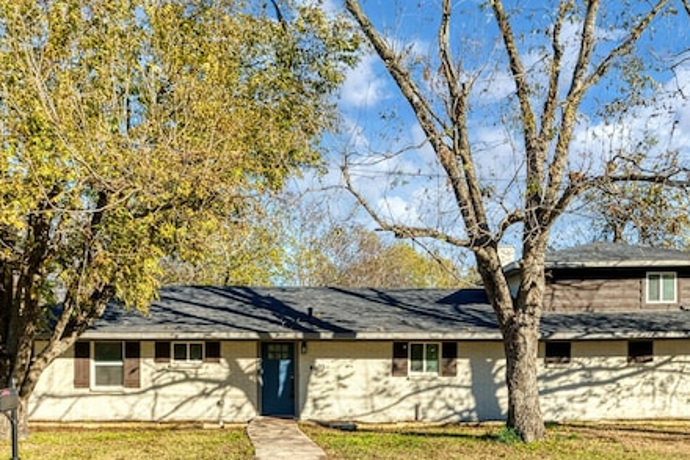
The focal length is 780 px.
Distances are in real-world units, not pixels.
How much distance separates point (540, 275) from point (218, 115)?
653 cm

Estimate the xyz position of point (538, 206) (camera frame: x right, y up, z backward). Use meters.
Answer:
(3.13, 0.38, -12.63)

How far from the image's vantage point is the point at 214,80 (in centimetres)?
1424

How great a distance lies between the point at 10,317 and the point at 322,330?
271 inches

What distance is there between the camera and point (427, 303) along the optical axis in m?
22.2

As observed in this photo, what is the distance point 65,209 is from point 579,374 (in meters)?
13.6

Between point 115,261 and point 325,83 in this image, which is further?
point 325,83

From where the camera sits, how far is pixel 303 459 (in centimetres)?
1254

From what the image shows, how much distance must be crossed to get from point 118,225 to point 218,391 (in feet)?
23.8

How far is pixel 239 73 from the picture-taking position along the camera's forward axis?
15.5 m

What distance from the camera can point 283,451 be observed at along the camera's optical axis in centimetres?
1348

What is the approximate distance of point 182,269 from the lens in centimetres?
3547

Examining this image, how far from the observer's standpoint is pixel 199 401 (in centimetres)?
1931

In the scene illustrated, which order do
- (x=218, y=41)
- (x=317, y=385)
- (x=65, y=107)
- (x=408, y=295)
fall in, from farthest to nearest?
1. (x=408, y=295)
2. (x=317, y=385)
3. (x=218, y=41)
4. (x=65, y=107)

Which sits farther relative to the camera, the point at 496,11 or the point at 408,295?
the point at 408,295

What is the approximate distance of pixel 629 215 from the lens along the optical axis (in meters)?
13.0

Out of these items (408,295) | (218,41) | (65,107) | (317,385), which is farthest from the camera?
(408,295)

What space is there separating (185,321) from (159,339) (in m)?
0.82

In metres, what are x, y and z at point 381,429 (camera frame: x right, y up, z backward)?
(0.86, -4.66, -18.12)

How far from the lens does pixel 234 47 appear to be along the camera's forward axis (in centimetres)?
1520

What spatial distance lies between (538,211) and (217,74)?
249 inches

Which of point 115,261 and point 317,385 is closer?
point 115,261

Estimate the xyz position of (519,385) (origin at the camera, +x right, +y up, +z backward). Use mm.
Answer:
(3256, -2891, -14416)
